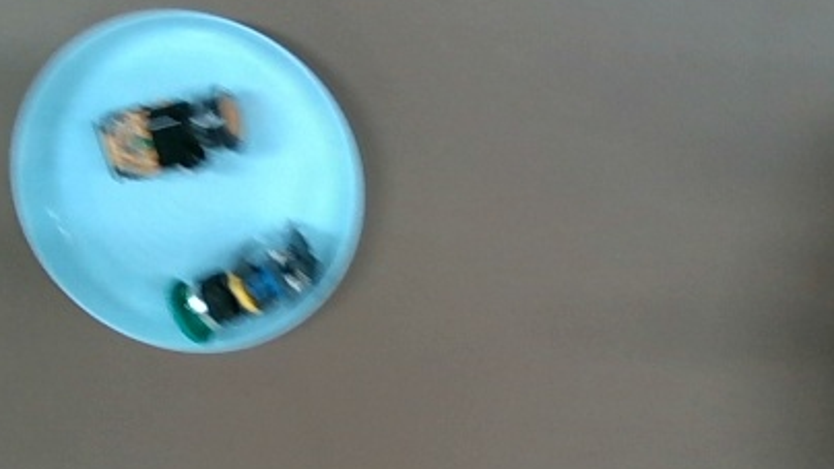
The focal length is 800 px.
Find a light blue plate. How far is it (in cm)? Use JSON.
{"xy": [110, 238], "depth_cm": 45.1}
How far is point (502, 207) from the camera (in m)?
0.440
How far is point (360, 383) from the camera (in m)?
0.475
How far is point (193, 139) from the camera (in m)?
0.406
